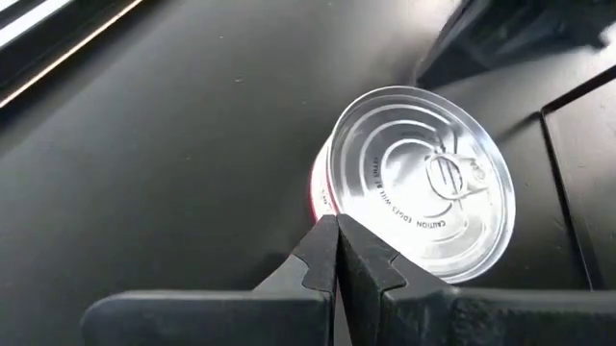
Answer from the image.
How wide do my fingers need to spread to hold the pull-tab? (in m)
Answer: about 0.023 m
Can you tell how far the pull-tab is from the camera? (in m)
Answer: about 0.125 m
